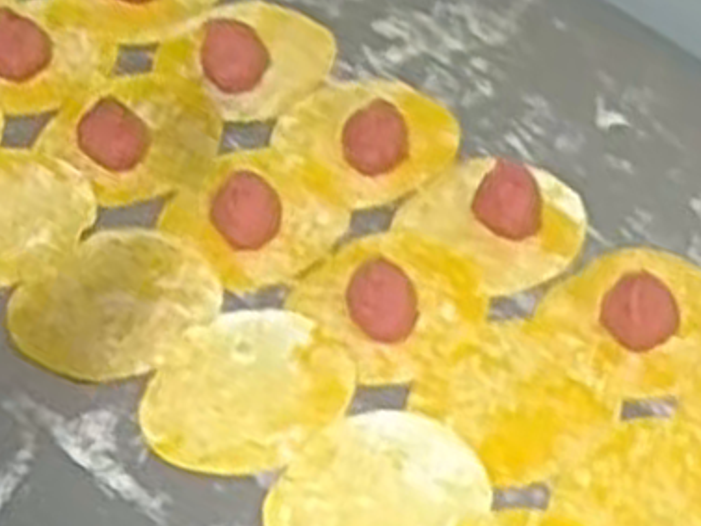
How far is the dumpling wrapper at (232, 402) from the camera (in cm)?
64.1
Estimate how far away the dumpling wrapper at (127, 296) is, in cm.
66.7
